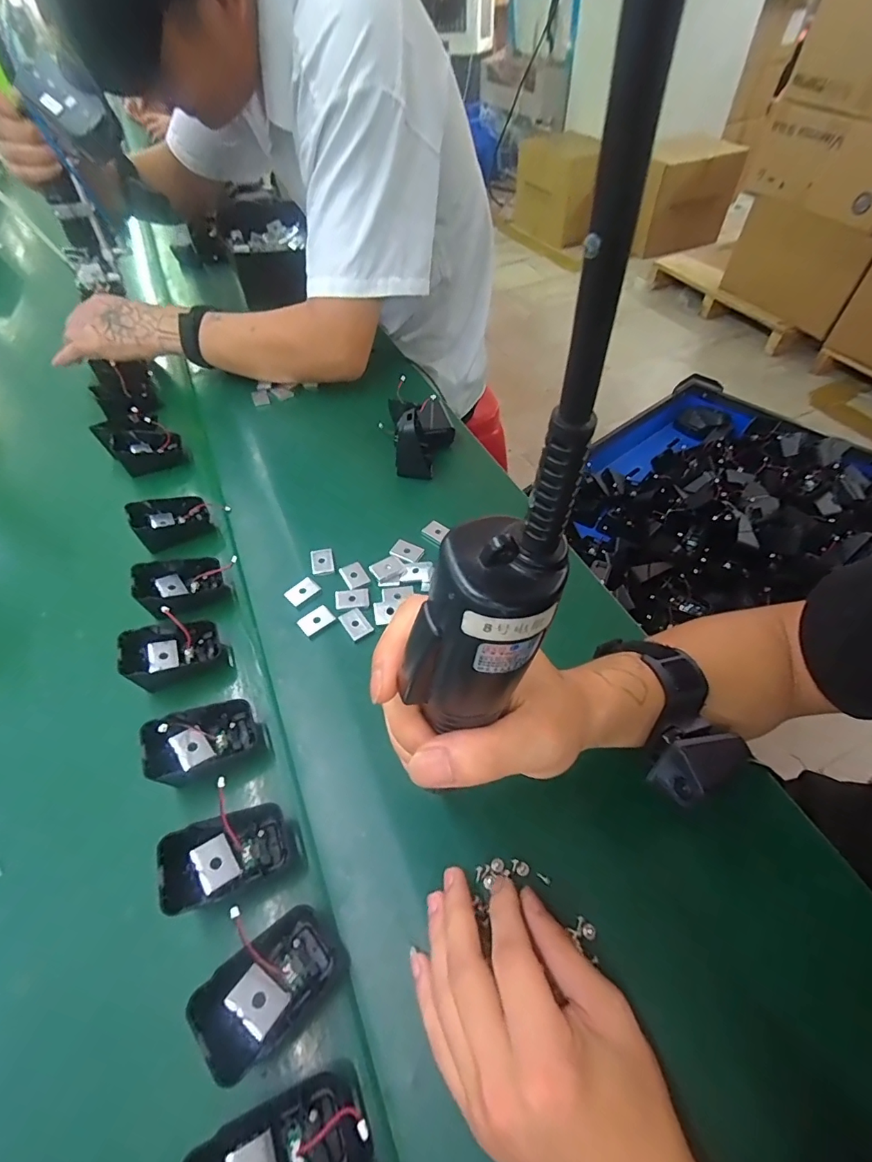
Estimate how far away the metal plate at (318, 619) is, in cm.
40.0
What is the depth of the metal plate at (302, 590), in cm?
41.8
